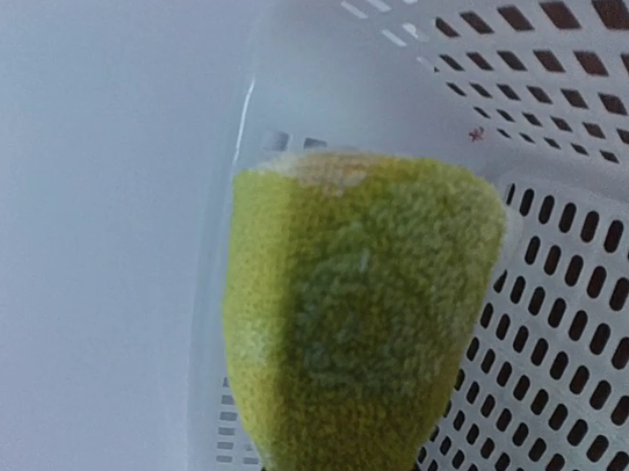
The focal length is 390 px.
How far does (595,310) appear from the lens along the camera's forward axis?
10.1 centimetres

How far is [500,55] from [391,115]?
5.7 centimetres

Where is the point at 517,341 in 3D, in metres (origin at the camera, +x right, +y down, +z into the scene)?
(0.075, 0.039, 0.128)

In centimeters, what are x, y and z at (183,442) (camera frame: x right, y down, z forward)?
(-7.2, 11.2, 18.4)

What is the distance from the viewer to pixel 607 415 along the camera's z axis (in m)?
0.09

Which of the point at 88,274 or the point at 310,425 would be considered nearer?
the point at 310,425

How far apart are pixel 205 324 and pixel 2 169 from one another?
12.4cm

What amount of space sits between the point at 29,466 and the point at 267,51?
234mm

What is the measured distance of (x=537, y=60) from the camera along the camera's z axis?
6.7 centimetres

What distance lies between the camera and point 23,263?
5.89 inches

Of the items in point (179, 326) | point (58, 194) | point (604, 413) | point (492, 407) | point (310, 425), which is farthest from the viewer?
point (179, 326)

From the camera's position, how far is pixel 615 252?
0.10 metres

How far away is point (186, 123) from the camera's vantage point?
0.18 metres

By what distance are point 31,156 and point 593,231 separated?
0.758ft

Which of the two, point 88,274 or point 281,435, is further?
point 88,274

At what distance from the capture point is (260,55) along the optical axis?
0.405 ft

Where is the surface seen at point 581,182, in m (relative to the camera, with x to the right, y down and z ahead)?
(0.089, -0.018, 0.108)

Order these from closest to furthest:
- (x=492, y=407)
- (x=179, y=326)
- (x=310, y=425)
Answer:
1. (x=310, y=425)
2. (x=492, y=407)
3. (x=179, y=326)

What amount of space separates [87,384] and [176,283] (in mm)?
71

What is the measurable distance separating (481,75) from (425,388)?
7.8 cm

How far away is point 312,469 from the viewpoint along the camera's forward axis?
5.6 cm

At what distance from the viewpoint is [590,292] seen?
10.4 cm

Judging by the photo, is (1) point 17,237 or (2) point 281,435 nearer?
(2) point 281,435
